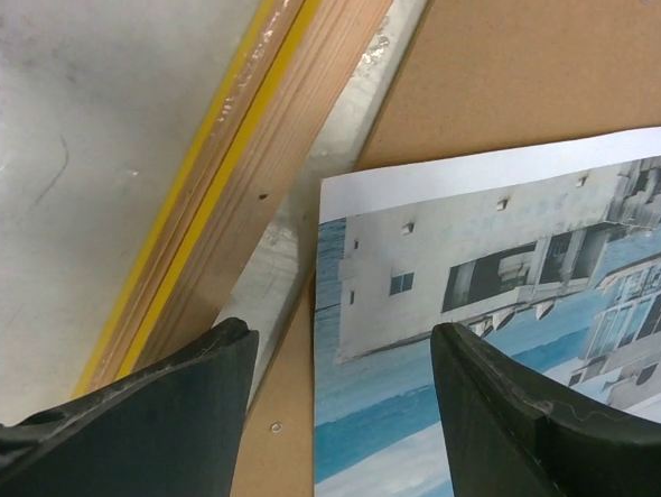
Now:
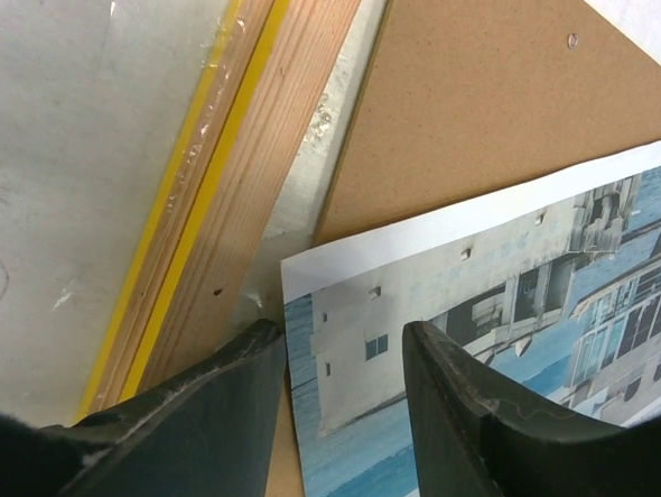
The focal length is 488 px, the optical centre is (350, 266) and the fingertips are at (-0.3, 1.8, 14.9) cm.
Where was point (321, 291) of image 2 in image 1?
[355, 217]
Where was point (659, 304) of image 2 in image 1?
out of view
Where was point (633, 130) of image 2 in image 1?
out of view
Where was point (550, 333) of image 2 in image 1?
[573, 302]
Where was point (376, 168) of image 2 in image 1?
[426, 102]
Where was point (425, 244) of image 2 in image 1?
[463, 187]
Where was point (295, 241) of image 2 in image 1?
[337, 164]
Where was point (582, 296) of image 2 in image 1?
[611, 269]
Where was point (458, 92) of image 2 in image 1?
[519, 34]
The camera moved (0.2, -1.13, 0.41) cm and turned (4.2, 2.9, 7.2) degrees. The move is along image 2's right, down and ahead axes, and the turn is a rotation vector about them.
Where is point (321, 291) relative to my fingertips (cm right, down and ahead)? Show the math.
Same point in image 1: (355, 217)
Lens distortion: small
Corrected for the turn = (355, 217) rotated by (-4.2, -2.9, -7.2) degrees = (326, 254)
Disparity in y = 254 − 291 = -37 px
Pixels from centre = 254 − 266 = -12 px
Depth = (focal length × move down − pixels from centre × move ahead) / disparity = (488 × (-1.13) − (-12) × 0.41) / (-37) = (-551.44 − (-4.92)) / (-37) = -546.52 / (-37) = 14.8 cm
Right of the camera = (x − centre x) × depth / focal length = (321 − 350) × 14.8 / 488 = -0.9 cm
Down from the camera = (y − centre y) × depth / focal length = (291 − 266) × 14.8 / 488 = 0.8 cm
Offset = (right, down, depth) − fingertips = (-0.9, 0.8, 14.8) − (-0.3, 1.8, 14.9) = (-0.6, -1.0, -0.1) cm
Between the fingers? maybe
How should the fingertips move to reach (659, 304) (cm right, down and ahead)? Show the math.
Same point in image 1: out of view, so can't triangulate
Depth ≈ 29.7 cm
Right of the camera ≈ 19.0 cm
Down from the camera ≈ 2.3 cm
Offset = (right, down, depth) − fingertips = (19.0, 2.3, 29.7) − (-0.3, 1.8, 14.9) = (19.3, 0.5, 14.8) cm
Between the fingers? no
